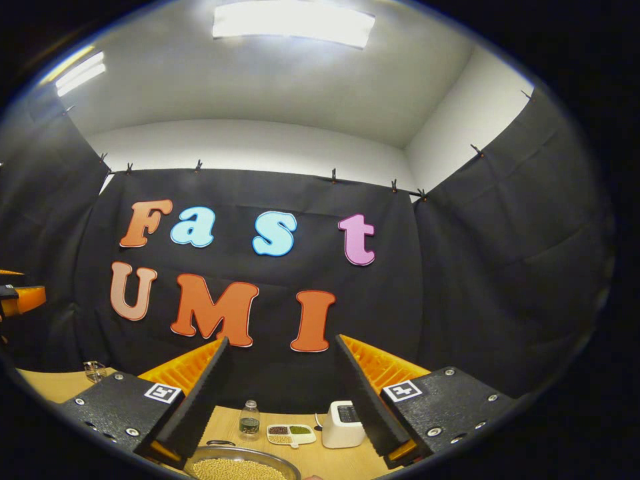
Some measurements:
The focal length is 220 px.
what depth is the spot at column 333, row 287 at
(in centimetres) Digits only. 73.2
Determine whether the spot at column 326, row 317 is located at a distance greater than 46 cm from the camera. Yes
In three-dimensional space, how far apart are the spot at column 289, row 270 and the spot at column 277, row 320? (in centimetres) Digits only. 20.1
